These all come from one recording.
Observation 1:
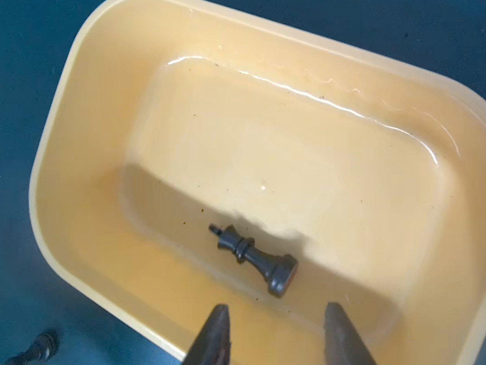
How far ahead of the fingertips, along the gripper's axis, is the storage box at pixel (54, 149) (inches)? The approach-axis offset between the TCP and the storage box at pixel (54, 149) is 4.1 inches.
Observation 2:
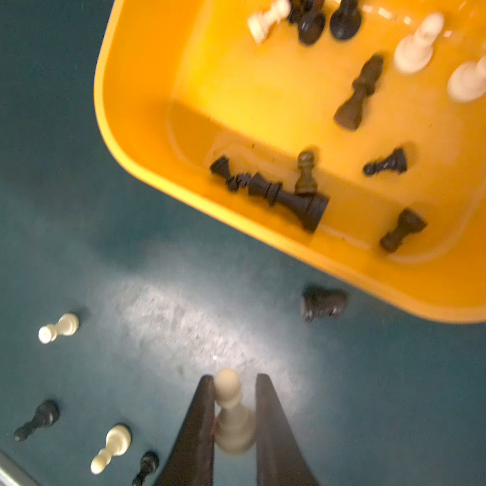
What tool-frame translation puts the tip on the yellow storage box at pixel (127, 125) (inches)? I can touch the yellow storage box at pixel (127, 125) with my fingertips by moving 2.5 inches to the left, 2.8 inches up and 4.7 inches forward.
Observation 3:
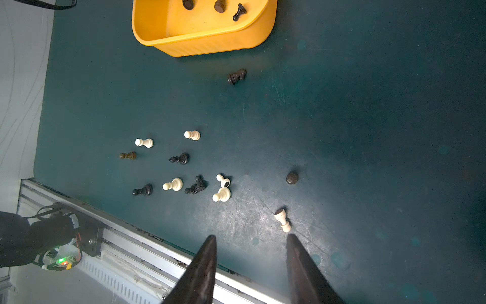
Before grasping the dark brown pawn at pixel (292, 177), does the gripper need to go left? No
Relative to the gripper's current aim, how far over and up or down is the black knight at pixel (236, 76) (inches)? The planar move that aligns the end effector with the black knight at pixel (236, 76) is 0.7 inches to the left and 2.5 inches up.
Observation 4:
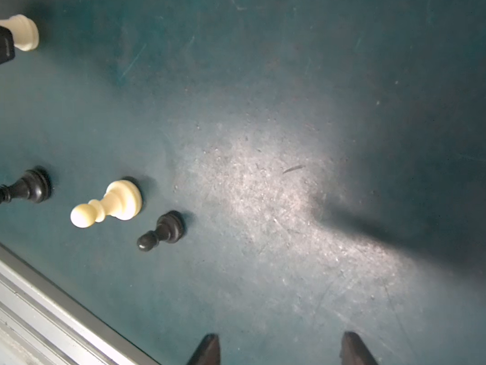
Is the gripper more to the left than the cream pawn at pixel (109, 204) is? No
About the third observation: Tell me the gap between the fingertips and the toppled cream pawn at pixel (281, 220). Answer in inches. From the fingertips, the distance to the toppled cream pawn at pixel (281, 220) comes to 6.3 inches.
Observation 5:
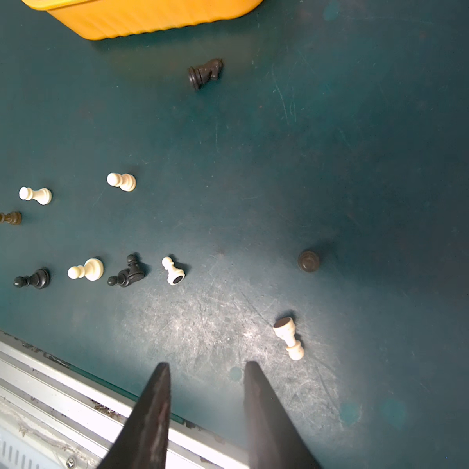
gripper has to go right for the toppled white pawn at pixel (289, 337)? Yes
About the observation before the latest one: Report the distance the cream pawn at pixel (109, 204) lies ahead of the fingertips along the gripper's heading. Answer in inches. Along where the gripper points, the separation between its tips and the cream pawn at pixel (109, 204) is 3.1 inches.
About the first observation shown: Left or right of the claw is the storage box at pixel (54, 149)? With the gripper as reference, the storage box at pixel (54, 149) sits to the left.
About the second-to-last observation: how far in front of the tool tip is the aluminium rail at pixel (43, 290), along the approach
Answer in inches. Along where the gripper points, the separation between its tips and the aluminium rail at pixel (43, 290) is 4.4 inches.
